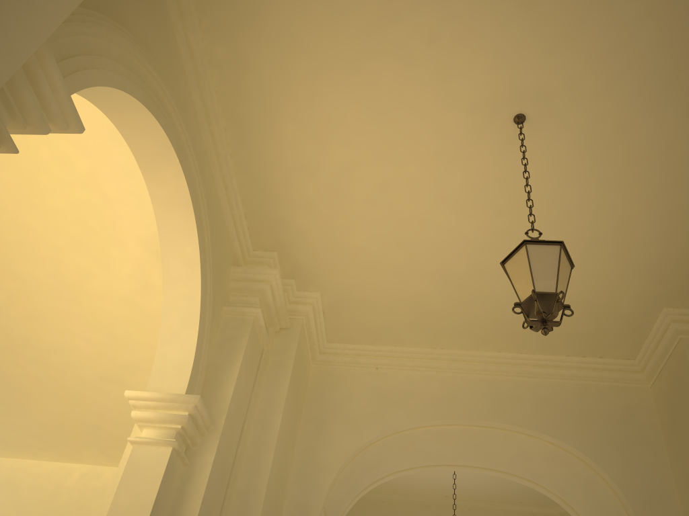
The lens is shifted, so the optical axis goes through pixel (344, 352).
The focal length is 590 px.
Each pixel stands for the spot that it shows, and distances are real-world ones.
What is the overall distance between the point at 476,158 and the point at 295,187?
73.1 inches

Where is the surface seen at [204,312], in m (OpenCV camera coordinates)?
(-1.35, -0.38, 5.68)

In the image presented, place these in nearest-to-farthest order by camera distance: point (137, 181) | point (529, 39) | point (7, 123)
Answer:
point (7, 123)
point (529, 39)
point (137, 181)

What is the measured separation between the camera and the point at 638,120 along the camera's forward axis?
5172mm

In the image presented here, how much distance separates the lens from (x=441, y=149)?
5617mm

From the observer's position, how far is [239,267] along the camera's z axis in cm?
660

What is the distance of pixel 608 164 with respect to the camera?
5534 millimetres

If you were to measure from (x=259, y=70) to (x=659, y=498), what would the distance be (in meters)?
6.19

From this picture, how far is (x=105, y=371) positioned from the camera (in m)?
9.56

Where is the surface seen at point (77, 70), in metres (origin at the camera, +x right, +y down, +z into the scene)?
(-1.54, -1.62, 3.39)

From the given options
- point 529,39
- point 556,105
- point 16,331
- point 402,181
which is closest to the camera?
point 529,39

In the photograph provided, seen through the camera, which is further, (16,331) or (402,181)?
(16,331)

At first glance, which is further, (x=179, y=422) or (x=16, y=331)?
(x=16, y=331)

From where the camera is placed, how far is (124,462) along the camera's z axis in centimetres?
536

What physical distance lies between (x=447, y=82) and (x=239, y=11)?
184 cm

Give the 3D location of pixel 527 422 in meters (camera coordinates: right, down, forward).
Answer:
(2.31, 0.90, 7.41)

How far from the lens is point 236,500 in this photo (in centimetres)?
590

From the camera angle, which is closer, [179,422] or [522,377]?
[179,422]

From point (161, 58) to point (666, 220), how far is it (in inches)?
195

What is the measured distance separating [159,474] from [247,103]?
3.44 meters

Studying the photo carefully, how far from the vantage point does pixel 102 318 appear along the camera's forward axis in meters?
8.47

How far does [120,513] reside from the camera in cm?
468

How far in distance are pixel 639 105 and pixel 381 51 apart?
2265mm
